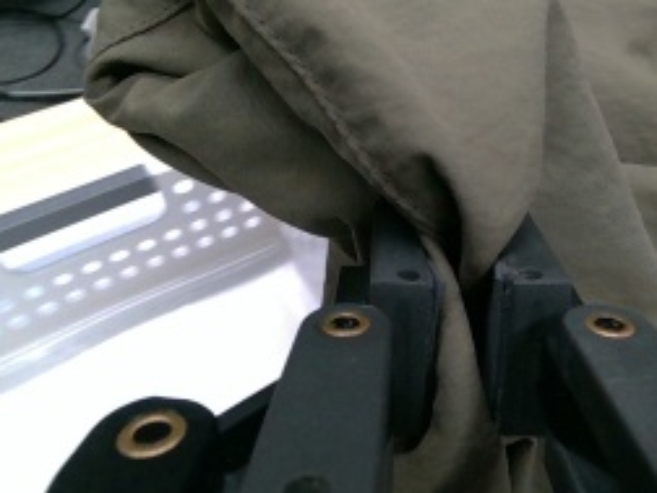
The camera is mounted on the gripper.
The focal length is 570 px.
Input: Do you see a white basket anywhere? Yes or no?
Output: yes
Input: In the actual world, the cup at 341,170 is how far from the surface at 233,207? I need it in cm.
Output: I can't spot any cup.
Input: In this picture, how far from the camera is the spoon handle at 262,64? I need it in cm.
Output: This image doesn't seem to have a spoon handle in it.
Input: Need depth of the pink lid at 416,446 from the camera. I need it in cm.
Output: I can't tell, because I don't see any pink lid.
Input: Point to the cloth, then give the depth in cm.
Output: 478,113, 9.2 cm
